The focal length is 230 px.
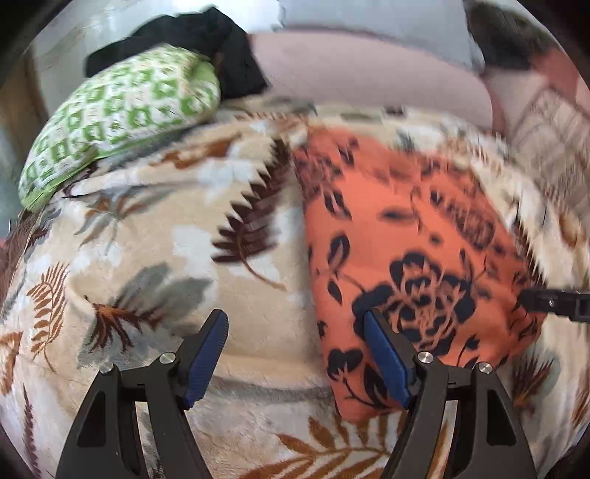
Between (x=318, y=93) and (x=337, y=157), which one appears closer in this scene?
(x=337, y=157)

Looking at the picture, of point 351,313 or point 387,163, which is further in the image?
point 387,163

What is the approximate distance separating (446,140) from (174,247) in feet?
1.650

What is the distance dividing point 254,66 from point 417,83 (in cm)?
35.3

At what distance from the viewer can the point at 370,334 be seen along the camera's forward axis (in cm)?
10.3

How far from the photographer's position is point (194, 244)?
0.205 meters

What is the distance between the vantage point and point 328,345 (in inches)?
4.82

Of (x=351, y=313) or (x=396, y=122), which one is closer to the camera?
(x=351, y=313)

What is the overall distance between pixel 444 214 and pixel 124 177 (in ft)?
1.301

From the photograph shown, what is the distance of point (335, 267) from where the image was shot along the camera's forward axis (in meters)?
0.143

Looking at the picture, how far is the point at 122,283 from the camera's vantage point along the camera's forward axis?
17.3cm

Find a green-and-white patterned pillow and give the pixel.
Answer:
[118,110]

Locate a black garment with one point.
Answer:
[221,48]

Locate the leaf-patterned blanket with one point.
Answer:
(166, 235)

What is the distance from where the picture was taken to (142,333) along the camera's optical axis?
142mm

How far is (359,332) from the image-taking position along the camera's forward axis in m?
0.115

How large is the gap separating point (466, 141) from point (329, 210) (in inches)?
18.69

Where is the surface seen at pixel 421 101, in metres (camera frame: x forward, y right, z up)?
(0.359, 0.284, 0.339)

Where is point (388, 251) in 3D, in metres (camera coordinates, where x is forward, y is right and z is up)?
(0.135, 0.060, 0.001)

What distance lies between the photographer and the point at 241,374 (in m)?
0.128
